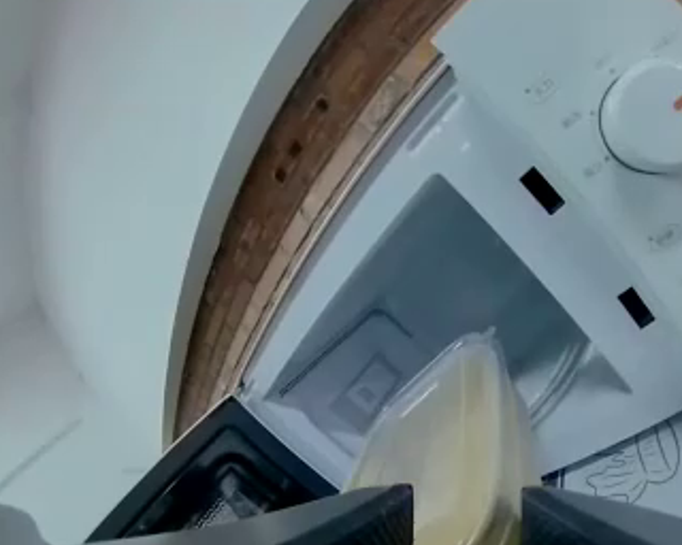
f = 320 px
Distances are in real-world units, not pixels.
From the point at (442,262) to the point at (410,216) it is 299 millimetres.
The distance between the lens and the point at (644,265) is 90 millimetres.
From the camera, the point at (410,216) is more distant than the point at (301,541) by 122 millimetres.
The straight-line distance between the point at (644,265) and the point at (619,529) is 101 millimetres.
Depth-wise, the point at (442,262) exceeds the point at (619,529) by 421 millimetres.
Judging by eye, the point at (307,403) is 352 millimetres from the camera.
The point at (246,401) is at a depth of 328 millimetres.
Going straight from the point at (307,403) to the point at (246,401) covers 67 millimetres.
